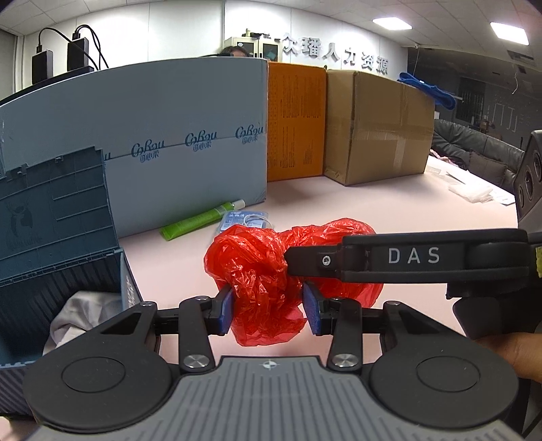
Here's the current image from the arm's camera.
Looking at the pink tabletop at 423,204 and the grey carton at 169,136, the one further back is the pink tabletop.
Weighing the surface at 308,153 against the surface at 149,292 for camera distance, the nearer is the surface at 149,292.
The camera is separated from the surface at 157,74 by 11.4 in.
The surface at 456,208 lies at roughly 20.1 in from the camera.
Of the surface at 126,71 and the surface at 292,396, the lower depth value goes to the surface at 292,396.
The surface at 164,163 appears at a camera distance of 14.2 in.
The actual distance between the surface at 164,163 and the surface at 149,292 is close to 7.8 in.
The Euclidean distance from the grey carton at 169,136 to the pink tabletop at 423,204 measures 21.6 in.
